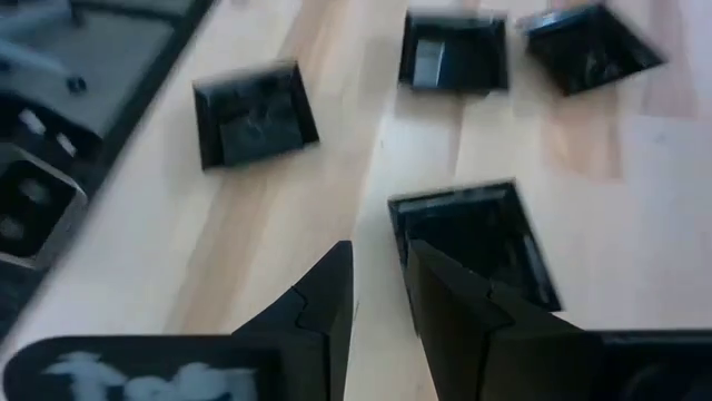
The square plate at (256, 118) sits 0.208 metres from the camera.
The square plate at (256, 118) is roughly 0.061 metres across.
